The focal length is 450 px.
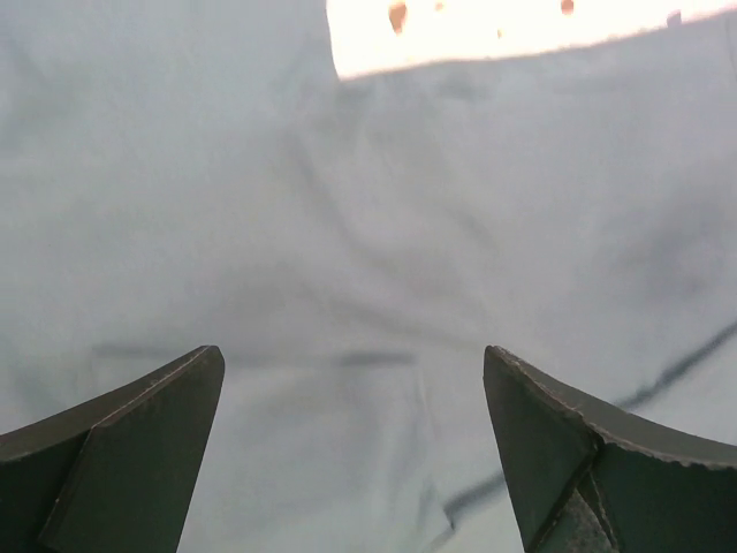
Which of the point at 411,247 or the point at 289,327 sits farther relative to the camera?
the point at 411,247

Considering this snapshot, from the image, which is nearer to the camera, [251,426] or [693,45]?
[251,426]

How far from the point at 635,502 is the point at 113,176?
0.26 m

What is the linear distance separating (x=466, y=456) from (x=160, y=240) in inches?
9.13

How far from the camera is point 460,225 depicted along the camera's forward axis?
300 millimetres

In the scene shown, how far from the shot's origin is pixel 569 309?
32.7 centimetres

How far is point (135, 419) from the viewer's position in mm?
93

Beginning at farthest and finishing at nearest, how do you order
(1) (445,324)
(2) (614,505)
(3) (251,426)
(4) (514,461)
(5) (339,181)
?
(1) (445,324) → (5) (339,181) → (3) (251,426) → (4) (514,461) → (2) (614,505)

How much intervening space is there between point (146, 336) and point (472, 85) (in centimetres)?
25.9

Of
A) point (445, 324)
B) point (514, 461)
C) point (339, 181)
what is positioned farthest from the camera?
point (445, 324)

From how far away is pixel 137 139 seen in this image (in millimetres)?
240

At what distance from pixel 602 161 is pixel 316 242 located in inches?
9.14

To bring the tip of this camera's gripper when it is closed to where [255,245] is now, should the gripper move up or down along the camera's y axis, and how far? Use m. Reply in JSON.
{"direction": "up", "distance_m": 0.044}

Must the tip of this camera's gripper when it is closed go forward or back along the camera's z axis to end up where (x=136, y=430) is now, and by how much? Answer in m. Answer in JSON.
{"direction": "back", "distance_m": 0.055}

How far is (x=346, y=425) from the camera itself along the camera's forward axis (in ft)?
0.89

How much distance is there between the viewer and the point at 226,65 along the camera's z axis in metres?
0.26

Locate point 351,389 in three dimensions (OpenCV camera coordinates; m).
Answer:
(-0.015, 0.067, 0.274)

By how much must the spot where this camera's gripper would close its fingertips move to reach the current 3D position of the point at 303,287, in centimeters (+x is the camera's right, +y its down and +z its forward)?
(-3.5, -2.0, 11.8)

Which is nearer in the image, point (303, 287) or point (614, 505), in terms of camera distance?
point (614, 505)

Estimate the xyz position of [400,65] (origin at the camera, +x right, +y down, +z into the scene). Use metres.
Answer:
(0.016, -0.139, 0.290)

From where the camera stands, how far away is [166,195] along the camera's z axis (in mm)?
244

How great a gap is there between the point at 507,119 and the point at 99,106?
0.25 meters

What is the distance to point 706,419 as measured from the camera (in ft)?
1.21

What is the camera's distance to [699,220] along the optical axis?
0.37m

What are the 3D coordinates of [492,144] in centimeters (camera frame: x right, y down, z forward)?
(8.1, -9.4, 31.0)

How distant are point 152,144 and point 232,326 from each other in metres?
0.11

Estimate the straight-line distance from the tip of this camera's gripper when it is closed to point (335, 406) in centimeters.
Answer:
13.3
